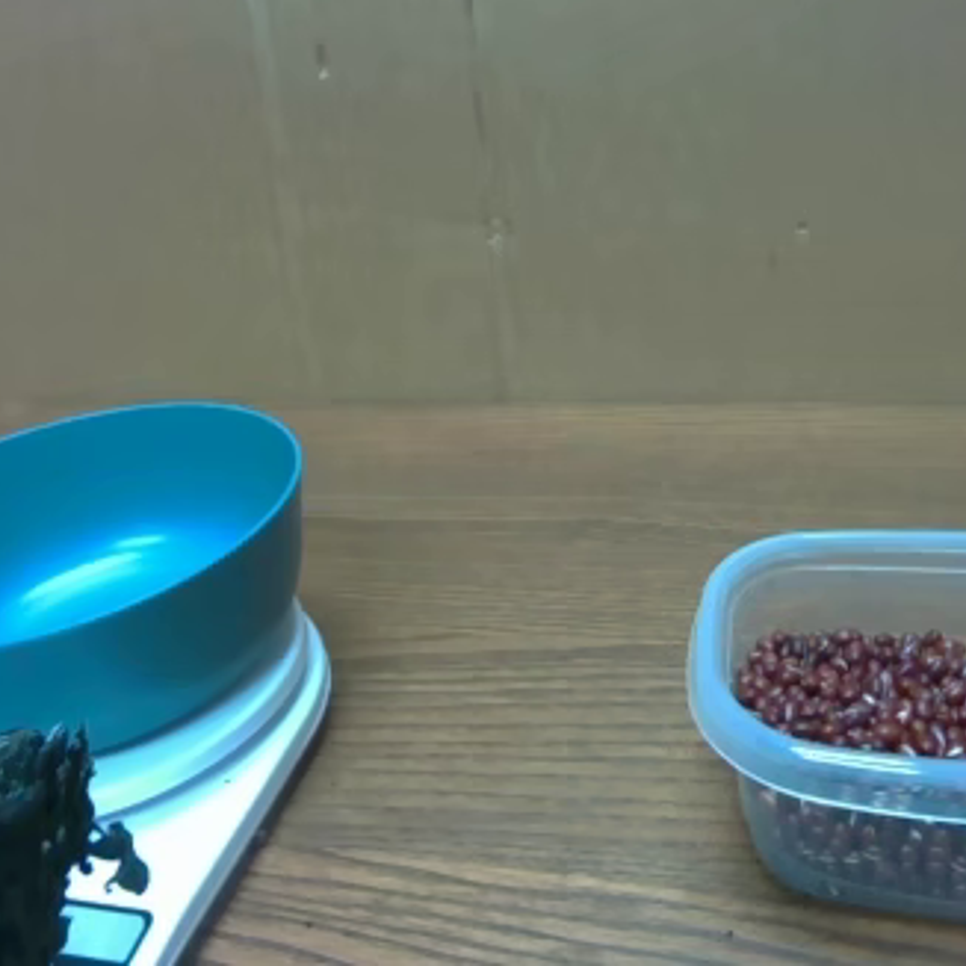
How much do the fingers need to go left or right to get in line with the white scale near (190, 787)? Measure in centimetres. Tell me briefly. About 12.3cm left, I think.
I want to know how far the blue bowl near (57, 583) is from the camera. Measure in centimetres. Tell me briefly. Depth: 39.8cm.
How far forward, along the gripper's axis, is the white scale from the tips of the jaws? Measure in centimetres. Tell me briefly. 16.6cm forward.
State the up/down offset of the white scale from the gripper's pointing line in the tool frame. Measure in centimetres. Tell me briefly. 16.8cm down.
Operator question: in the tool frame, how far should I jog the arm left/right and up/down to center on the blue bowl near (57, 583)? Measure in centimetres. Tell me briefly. Shift 21.1cm left and 15.2cm down.
